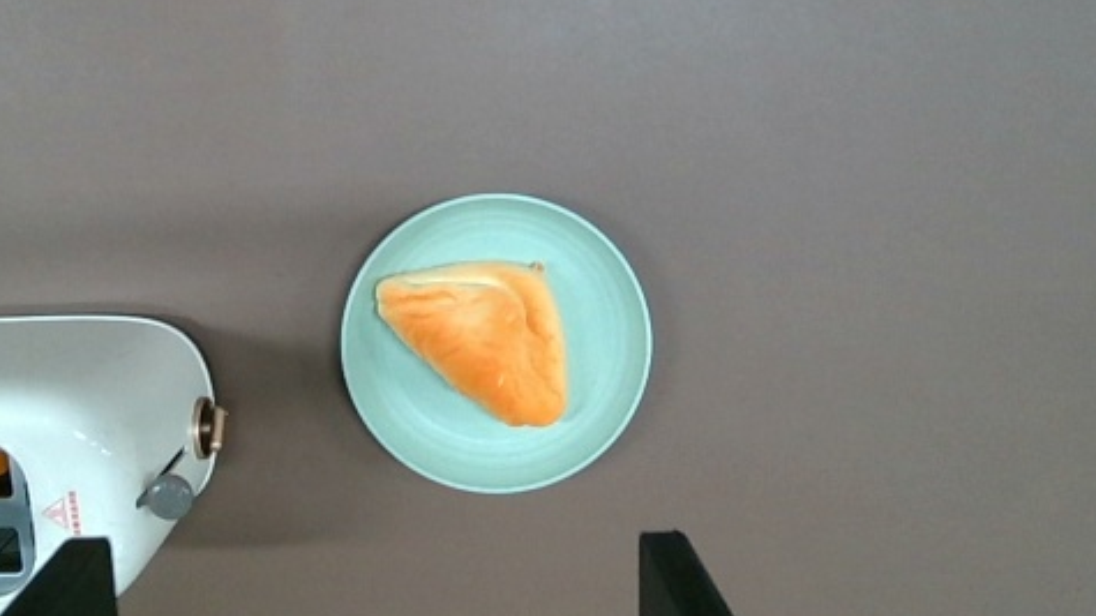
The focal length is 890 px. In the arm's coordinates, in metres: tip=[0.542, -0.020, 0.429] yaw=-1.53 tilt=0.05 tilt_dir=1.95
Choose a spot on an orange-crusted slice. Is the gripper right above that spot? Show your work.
Orange-crusted slice: pixel (481, 324)
Spot straight below the gripper: (458, 210)
Offset right in the picture ≈ 0.013 m
Offset up in the picture ≈ -0.067 m
Picture right, in the arm's axes = (cos(yaw), sin(yaw)) = (cos(-1.53), sin(-1.53)) = (0.041, -0.999)
Picture up, in the arm's axes = (-sin(yaw), cos(yaw)) = (0.999, 0.041)
Move = offset right × picture right + offset up × picture up = 0.013 × (0.041, -0.999) + (-0.067) × (0.999, 0.041) = (-0.066, -0.016) m
Target = tip + move = (0.542, -0.020) + (-0.066, -0.016) = (0.476, -0.036) m
Length of the move = √((-0.066)² + (-0.016)²) = 0.068 m
Lined up (within 0.02 m)? 0.068 ≥ 0.02, so no
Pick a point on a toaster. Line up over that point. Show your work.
Toaster: pixel (100, 411)
Spot straight below the gripper: (458, 210)
Offset right in the picture ≈ -0.185 m
Offset up in the picture ≈ -0.086 m
Picture right, in the arm's axes = (cos(yaw), sin(yaw)) = (cos(-1.53), sin(-1.53)) = (0.041, -0.999)
Picture up, in the arm's axes = (-sin(yaw), cos(yaw)) = (0.999, 0.041)
Move = offset right × picture right + offset up × picture up = -0.185 × (0.041, -0.999) + (-0.086) × (0.999, 0.041) = (-0.093, 0.181) m
Target = tip + move = (0.542, -0.020) + (-0.093, 0.181) = (0.449, 0.161) m
Length of the move = √((-0.093)² + 0.181²) = 0.203 m
Already lined up (within 0.02 m)? 0.203 ≥ 0.02, so no
